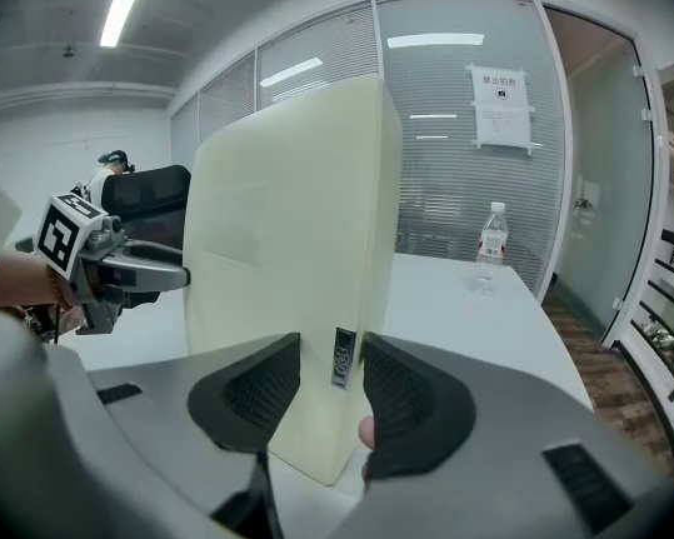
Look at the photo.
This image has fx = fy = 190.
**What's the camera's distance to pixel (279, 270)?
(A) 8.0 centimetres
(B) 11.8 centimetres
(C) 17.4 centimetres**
(B) 11.8 centimetres

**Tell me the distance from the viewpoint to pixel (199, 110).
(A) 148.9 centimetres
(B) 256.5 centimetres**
(A) 148.9 centimetres

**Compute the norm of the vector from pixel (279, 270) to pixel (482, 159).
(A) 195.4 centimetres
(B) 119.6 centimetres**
(B) 119.6 centimetres

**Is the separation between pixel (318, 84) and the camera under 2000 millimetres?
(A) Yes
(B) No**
(A) Yes

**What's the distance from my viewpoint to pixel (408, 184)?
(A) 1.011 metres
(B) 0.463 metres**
(A) 1.011 metres

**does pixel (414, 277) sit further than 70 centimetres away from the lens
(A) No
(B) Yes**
(A) No

